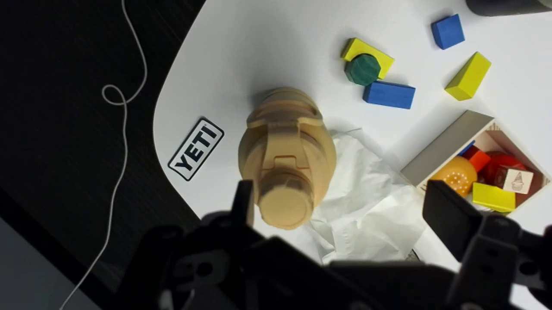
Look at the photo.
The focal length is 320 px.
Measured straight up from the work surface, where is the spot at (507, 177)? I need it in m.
It's 0.076 metres up.
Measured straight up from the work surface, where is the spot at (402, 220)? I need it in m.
It's 0.042 metres up.
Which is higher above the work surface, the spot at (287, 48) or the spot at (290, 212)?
The spot at (290, 212) is higher.
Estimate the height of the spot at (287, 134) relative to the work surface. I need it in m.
It's 0.241 metres up.
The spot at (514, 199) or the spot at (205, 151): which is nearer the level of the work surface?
The spot at (205, 151) is lower.
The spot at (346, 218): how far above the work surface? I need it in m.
Its height is 0.072 metres.
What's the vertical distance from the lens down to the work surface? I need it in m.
It's 0.462 metres up.
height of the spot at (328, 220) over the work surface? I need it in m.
Its height is 0.069 metres.
